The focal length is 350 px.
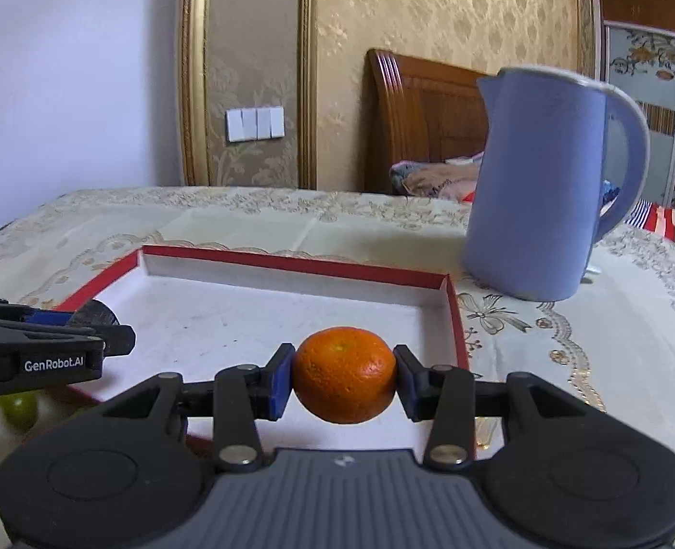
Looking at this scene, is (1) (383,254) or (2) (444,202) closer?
(1) (383,254)

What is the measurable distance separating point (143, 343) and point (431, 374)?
9.72 inches

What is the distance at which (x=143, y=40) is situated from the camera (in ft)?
2.374

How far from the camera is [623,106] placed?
24.7 cm

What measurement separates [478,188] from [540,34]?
6.654 feet

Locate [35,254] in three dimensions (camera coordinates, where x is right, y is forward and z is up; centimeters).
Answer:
(-45.6, 39.7, 2.5)

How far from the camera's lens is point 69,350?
114mm

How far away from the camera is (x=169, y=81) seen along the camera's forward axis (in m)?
0.823

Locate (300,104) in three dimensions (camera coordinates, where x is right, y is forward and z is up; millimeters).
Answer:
(-112, 985, 505)

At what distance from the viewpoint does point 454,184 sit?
99.3 cm

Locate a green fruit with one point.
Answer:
(19, 407)

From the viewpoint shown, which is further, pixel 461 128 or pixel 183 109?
pixel 461 128

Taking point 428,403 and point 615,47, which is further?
point 615,47

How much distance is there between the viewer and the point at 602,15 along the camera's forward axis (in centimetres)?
192.3

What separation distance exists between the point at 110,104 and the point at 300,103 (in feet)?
1.844

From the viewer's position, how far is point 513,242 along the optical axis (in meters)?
0.322

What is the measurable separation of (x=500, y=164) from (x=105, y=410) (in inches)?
14.15

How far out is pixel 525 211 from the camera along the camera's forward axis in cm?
30.6
